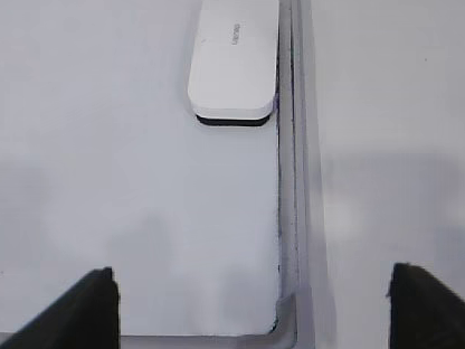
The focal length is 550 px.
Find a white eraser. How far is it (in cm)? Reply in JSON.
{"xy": [234, 66], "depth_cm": 39.2}
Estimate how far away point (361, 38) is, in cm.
45.0
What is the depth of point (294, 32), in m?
0.454
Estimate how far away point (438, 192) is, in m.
0.360
